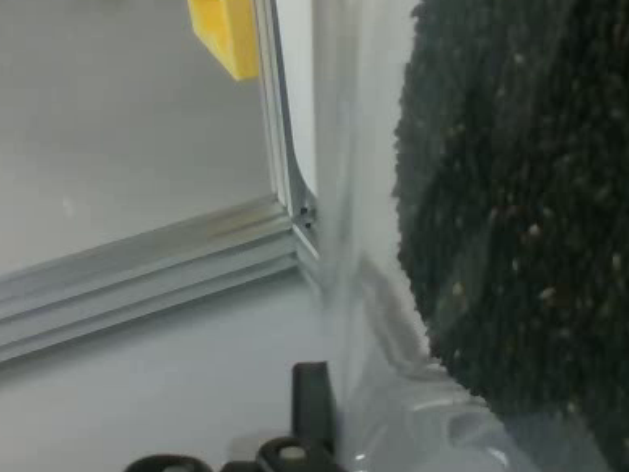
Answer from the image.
Please tell me the depth of the surface at x=309, y=328 as seen from the camera. In mm, please.
932
Tell which is farther away: the surface at x=68, y=430 or the surface at x=275, y=178.
surface at x=275, y=178
Distance between the surface at x=295, y=75 and the surface at x=177, y=33 please
In mm, please.
802
For the log: distance between the surface at x=309, y=328 and the surface at x=28, y=5? In mm, please.
927
Next, the distance between the surface at x=304, y=57 and the surface at x=68, y=430. In mm, please.
389
